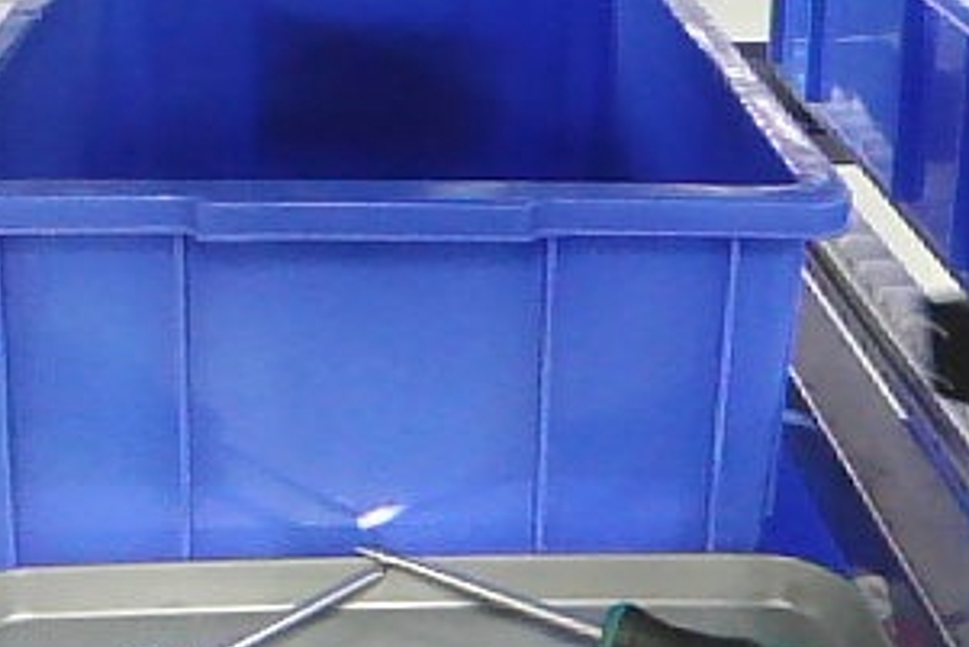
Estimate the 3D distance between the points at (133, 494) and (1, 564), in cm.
6.0
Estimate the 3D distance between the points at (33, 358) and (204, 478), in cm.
8.1
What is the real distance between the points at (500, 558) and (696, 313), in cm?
12.3
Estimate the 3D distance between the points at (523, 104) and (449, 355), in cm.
44.6
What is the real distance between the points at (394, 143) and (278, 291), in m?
0.449
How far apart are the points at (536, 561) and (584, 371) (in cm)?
7.9
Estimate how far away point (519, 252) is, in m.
0.585
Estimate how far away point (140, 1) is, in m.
1.017
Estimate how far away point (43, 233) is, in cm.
56.6
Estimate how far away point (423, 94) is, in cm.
103.2
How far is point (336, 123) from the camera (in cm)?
103.5
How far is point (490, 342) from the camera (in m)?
0.596
